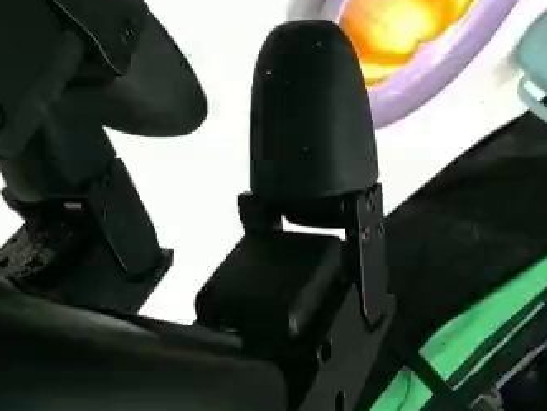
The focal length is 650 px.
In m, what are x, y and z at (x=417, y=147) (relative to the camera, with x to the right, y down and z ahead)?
(0.128, -0.051, 0.574)

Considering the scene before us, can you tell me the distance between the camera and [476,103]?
0.595m

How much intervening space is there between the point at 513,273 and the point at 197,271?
619 millimetres

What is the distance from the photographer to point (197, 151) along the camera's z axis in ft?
1.172

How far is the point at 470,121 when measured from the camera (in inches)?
24.36

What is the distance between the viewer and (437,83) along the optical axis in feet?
1.505

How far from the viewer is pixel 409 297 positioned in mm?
927

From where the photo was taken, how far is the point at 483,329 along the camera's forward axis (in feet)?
3.227

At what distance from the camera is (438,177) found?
103.8 cm

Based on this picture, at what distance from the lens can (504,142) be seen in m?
1.050

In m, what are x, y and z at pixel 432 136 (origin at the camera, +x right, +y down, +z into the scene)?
(0.143, -0.062, 0.580)

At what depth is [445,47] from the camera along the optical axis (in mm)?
454

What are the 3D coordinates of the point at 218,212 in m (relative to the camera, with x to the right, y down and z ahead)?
(-0.035, 0.004, 0.418)
